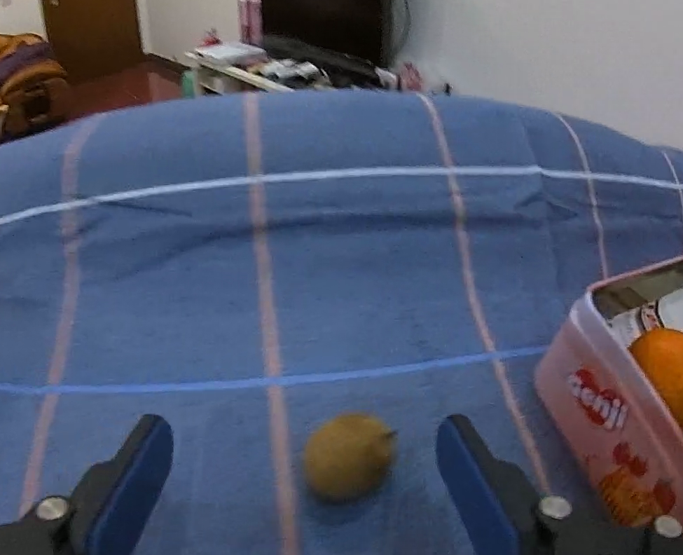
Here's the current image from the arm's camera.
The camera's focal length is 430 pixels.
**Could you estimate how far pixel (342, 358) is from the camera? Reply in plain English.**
It's about 16.4 centimeters away.

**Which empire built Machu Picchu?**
The Inca Empire

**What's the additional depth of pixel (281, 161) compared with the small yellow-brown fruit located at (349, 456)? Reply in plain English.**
Looks like 7.2 centimeters.

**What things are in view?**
A small brown fruit, a pink container holding an orange fruit, a blue checked cloth, gripper fingers, a cluttered low table, a dark screen and a door.

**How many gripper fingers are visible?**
Two

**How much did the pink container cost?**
Can't tell from the photo

